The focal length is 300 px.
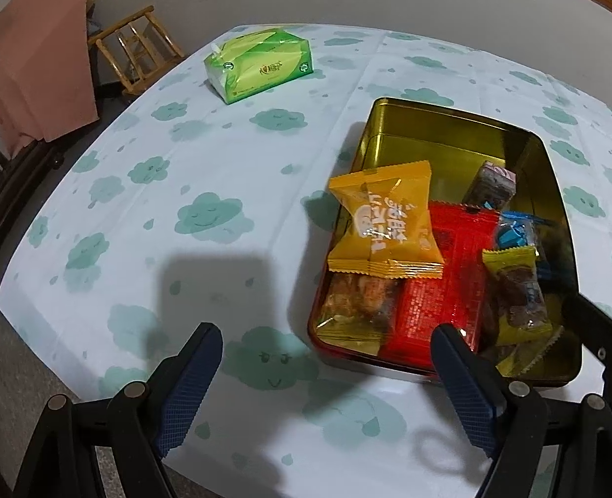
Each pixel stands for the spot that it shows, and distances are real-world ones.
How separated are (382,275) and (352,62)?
1.272 feet

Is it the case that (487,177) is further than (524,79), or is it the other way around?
(524,79)

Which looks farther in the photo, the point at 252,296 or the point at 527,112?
the point at 527,112

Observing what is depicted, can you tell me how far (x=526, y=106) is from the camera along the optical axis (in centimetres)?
32.7

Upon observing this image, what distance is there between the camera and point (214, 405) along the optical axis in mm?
186

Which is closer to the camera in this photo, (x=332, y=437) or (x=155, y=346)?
(x=332, y=437)

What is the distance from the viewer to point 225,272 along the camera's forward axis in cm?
24.0

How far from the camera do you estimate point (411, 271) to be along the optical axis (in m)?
0.166

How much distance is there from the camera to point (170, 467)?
0.534 ft

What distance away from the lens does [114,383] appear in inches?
7.78

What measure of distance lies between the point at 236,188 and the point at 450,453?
284 millimetres

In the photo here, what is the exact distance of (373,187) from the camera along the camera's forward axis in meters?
0.178

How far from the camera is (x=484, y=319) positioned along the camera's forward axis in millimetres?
153

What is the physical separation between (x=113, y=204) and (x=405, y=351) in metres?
0.333

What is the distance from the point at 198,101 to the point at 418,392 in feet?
1.460

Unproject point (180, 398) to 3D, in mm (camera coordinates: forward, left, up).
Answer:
(77, 38, -44)

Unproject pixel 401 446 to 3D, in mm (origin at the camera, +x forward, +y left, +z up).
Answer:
(159, -59, -128)

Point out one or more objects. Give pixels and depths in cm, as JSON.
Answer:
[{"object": "small pink pack", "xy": [491, 183], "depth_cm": 20.0}, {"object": "green tissue pack", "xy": [259, 64], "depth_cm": 34.6}, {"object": "red packet", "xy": [446, 284], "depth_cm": 16.5}, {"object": "gold tin", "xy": [451, 126], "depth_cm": 26.0}, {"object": "orange packet", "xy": [385, 220], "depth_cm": 16.2}, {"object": "blue packet", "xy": [516, 230], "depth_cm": 18.4}]
